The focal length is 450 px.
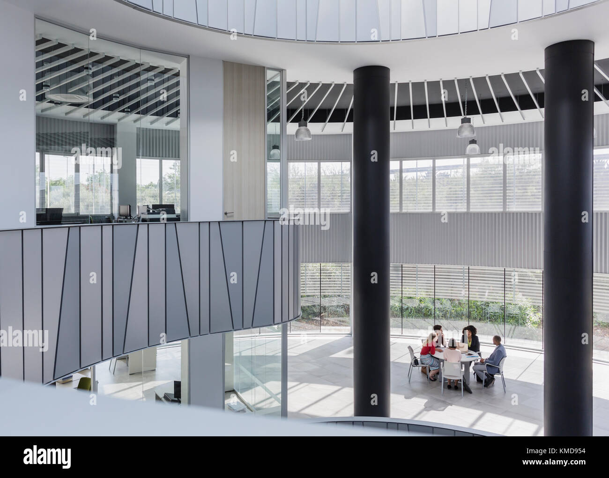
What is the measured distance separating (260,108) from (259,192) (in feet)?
5.65

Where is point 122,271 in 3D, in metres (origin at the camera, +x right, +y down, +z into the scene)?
(-2.28, 0.41, 5.64)

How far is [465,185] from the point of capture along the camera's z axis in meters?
15.2

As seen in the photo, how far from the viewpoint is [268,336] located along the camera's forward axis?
935cm

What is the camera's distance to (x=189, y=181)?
8.48m

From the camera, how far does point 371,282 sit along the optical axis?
8867 millimetres

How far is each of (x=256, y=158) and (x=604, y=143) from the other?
33.7 ft

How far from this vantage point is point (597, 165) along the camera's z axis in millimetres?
13008

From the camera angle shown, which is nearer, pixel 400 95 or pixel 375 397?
pixel 375 397

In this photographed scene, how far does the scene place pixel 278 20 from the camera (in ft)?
25.0

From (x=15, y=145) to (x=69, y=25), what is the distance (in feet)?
7.02

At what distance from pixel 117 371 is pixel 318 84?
8452 millimetres

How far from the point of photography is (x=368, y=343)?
29.2 ft

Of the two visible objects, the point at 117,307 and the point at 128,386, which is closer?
the point at 117,307

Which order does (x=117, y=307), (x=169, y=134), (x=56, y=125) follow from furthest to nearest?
(x=169, y=134)
(x=56, y=125)
(x=117, y=307)

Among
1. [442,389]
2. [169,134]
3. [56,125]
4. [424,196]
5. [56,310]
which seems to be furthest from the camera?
[424,196]

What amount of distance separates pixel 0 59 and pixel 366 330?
7.35m

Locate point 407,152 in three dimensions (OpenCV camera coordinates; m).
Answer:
(3.65, -3.05, 15.95)

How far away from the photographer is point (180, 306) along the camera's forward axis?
648cm

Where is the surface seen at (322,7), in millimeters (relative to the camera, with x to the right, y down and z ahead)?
(298, -3930, 7664)

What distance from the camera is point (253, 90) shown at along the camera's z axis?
30.0 ft

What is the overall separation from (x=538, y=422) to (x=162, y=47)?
417 inches

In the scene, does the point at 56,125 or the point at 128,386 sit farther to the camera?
the point at 128,386
